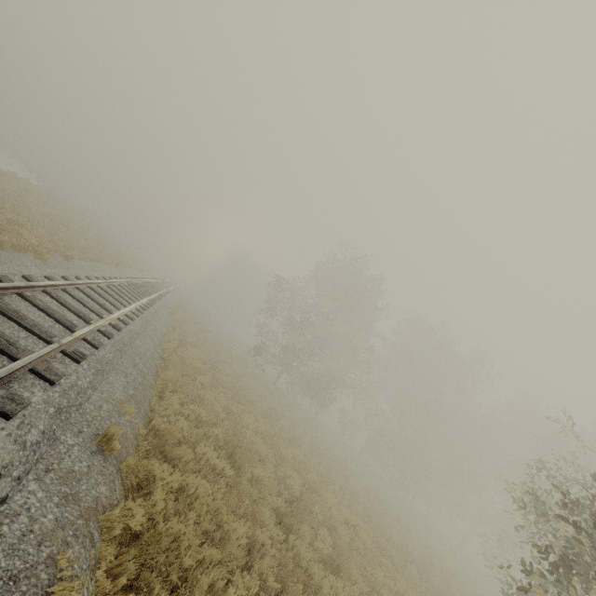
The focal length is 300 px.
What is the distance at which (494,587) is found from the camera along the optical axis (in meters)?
25.4

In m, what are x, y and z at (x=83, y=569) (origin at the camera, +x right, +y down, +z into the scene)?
(-2.18, 2.75, 3.02)

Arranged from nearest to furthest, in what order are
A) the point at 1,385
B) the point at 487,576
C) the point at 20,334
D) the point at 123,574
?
the point at 123,574 → the point at 1,385 → the point at 20,334 → the point at 487,576

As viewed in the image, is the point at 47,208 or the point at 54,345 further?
the point at 47,208

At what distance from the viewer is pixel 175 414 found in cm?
859

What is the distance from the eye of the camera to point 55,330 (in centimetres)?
632

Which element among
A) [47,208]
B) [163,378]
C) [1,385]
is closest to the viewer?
[1,385]

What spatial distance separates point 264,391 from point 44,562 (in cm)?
2103

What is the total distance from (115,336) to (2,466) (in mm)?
6106

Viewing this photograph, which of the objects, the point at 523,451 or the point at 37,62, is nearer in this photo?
the point at 523,451

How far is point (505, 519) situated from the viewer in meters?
28.3

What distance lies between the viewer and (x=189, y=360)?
13.5m

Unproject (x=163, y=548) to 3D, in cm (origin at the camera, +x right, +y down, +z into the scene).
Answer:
(-173, 322, 383)

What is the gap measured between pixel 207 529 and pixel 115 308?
9.01m

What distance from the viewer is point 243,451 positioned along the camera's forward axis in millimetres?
9062

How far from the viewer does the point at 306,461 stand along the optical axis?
48.5ft

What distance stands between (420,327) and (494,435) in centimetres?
1349

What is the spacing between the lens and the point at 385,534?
13.5 metres

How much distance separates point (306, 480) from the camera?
38.5 ft

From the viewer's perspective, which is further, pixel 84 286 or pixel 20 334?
pixel 84 286

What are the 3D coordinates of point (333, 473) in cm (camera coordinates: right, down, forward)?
(187, 915, 1553)
